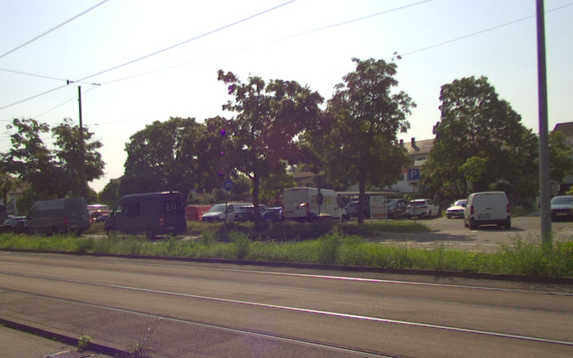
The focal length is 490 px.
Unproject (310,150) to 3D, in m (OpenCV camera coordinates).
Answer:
(1.23, -1.46, 27.30)

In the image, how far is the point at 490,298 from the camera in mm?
8104

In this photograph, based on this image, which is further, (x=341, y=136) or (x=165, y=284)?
(x=341, y=136)

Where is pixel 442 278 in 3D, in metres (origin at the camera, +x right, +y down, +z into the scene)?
(2.97, 1.89, 10.03)

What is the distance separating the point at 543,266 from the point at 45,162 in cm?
3591

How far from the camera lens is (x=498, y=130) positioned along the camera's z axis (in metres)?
50.2

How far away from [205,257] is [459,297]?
7.50 m

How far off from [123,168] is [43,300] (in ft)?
193

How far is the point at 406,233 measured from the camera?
26.1 metres

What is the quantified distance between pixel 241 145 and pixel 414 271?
18642mm

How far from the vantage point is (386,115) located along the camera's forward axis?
1130 inches

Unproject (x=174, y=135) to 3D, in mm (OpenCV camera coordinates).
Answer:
(-14532, -5478, 62972)

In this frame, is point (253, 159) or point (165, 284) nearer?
point (165, 284)

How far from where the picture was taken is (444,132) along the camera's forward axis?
172 ft

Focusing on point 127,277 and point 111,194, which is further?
point 111,194

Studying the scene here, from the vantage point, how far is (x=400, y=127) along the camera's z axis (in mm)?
28566

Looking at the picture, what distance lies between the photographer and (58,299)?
8.97 m

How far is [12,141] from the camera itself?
37.8 metres

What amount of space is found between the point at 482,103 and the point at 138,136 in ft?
135

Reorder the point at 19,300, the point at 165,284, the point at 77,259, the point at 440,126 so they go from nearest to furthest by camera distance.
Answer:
the point at 19,300
the point at 165,284
the point at 77,259
the point at 440,126

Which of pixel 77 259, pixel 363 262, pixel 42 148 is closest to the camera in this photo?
pixel 363 262

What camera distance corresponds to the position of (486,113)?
169ft

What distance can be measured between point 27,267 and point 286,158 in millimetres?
14705
